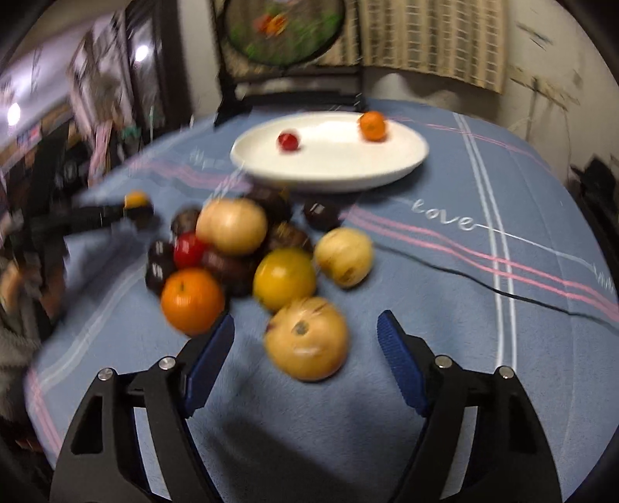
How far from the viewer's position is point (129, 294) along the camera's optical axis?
16.7cm

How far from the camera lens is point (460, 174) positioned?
0.242 metres

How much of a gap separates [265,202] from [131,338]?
153mm

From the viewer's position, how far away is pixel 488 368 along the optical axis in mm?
100

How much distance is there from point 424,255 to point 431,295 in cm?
3.6

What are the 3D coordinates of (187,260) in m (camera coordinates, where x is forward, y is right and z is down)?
(0.157, -0.086, 0.006)

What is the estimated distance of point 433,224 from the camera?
192 millimetres

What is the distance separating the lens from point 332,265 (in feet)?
0.483

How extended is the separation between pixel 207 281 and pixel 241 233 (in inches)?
1.49

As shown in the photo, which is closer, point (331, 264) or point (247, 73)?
point (331, 264)

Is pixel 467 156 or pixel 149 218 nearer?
pixel 149 218

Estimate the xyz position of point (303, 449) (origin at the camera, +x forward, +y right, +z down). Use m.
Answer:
(0.088, -0.002, 0.098)

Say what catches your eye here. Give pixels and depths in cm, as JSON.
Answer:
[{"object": "tan striped fruit", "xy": [307, 339], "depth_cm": 10.5}, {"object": "orange", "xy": [192, 300], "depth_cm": 12.8}]

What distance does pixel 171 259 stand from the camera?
17.0 cm

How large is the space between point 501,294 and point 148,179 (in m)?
0.485

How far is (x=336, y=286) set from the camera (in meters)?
0.159

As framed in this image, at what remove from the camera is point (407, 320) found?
0.442 feet

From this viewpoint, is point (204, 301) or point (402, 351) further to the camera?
point (204, 301)
